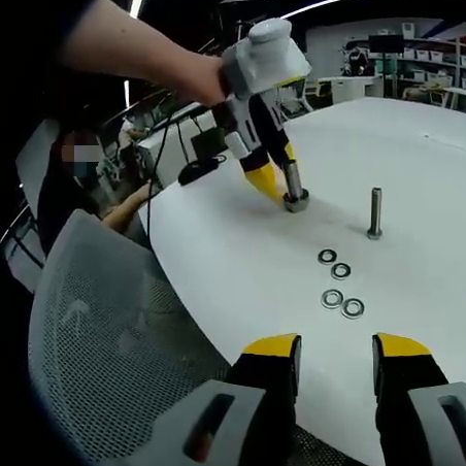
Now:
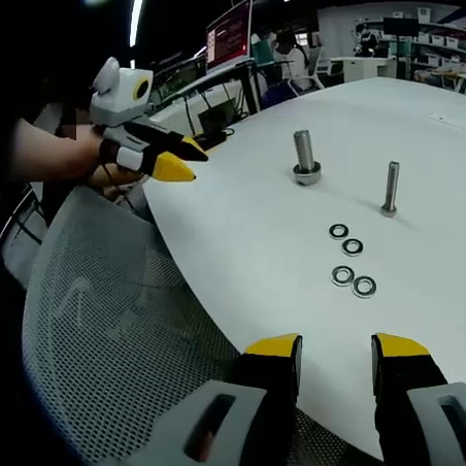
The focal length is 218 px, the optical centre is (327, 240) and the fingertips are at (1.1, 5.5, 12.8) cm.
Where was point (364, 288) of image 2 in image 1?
[353, 309]
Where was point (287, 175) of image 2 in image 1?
[276, 203]
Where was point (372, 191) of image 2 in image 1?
[358, 215]
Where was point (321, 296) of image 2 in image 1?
[311, 319]
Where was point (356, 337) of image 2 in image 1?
[350, 355]
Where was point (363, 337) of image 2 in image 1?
[357, 352]
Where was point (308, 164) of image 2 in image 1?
[297, 191]
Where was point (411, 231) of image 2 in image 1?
[398, 250]
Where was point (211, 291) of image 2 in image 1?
[208, 316]
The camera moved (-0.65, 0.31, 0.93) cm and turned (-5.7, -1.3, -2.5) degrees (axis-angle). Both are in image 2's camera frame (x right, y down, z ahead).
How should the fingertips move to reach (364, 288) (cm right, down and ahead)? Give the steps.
Match in image 1: (353, 309)
Lens distortion: small
Corrected for the turn = (353, 309) rotated by (5.7, 1.3, 2.5) degrees = (355, 287)
Parallax in x = 355 - 364 = -9 px, too small to triangulate
Depth: about 17.6 cm
Right of the camera = (x - centre x) * depth / focal length = (364 - 327) * 17.6 / 218 = 3.0 cm
Down from the camera = (y - centre y) * depth / focal length = (288 - 240) * 17.6 / 218 = 3.9 cm
From the fingertips = (right, down, depth) - fingertips = (3.0, 3.9, 17.6) - (1.1, 5.5, 12.8) = (1.9, -1.6, 4.8) cm
Between the fingers? no
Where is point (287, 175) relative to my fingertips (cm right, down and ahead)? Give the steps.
Match in image 1: (276, 203)
Lens distortion: small
Corrected for the turn = (276, 203) rotated by (5.7, 1.3, 2.5) degrees = (282, 178)
Parallax in x = 282 - 287 = -5 px, too small to triangulate
Depth: about 29.8 cm
Right of the camera: about -5.7 cm
Down from the camera: about -9.3 cm
From the fingertips = (right, down, depth) - fingertips = (-5.7, -9.3, 29.8) - (1.1, 5.5, 12.8) = (-6.8, -14.8, 17.0) cm
Between the fingers? no
